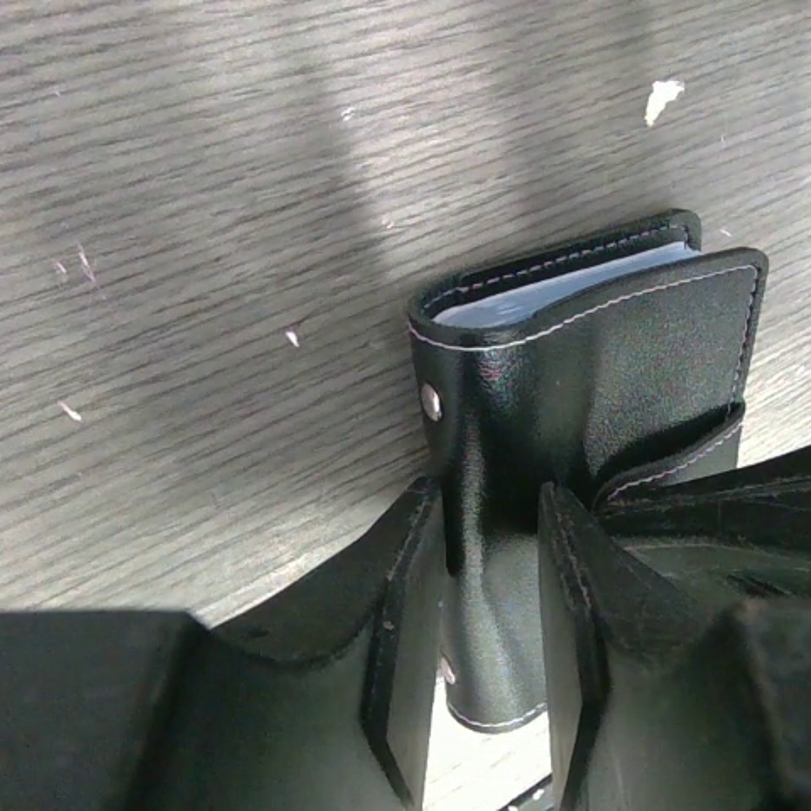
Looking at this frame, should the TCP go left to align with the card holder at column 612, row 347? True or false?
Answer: False
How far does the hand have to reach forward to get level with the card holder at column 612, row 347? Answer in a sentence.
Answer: The forward distance from the fingertips along the tool axis to the card holder at column 612, row 347 is 13 mm.
